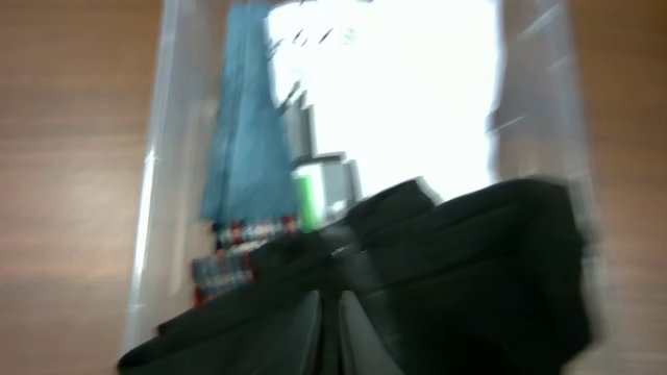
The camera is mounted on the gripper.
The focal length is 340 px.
Compute the depth of the black cloth at column 490, row 272 in camera coordinates. (Unit: cm) A rough figure will do. Number only. Answer: 19
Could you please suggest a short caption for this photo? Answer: Blurry view of fabrics in a clear bin
Compared with pixel column 352, row 220, is pixel column 471, row 85 closer to the camera? Return a boolean. Answer: false
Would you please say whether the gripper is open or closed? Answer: The gripper's fingers appear to be closed, or nearly so.
What's the camera depth reading for the spot at column 405, row 104 (cm)? A rough figure will do. Number only. Answer: 23
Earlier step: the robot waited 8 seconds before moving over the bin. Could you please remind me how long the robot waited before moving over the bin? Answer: 8 seconds
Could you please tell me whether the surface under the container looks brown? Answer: Yes, it looks brown.
